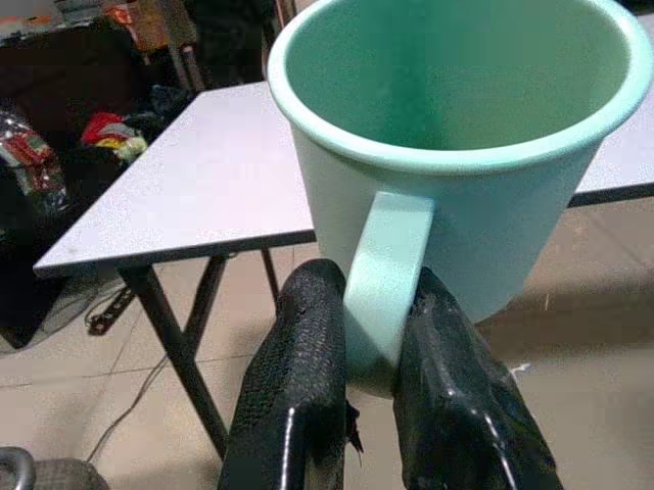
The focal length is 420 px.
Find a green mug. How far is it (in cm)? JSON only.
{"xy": [451, 121], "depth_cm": 14.6}
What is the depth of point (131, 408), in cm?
100.4
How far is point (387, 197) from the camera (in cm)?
8.0
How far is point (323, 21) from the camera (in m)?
0.109
